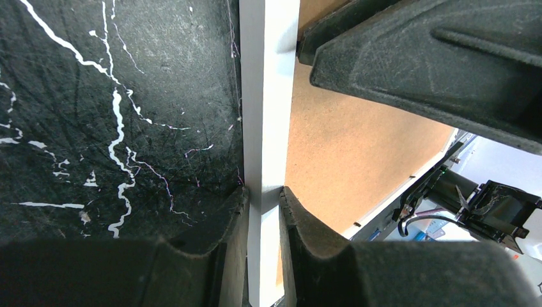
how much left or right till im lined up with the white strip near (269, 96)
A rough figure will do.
Right: 4mm.
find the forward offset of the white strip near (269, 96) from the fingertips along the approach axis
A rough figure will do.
6mm.
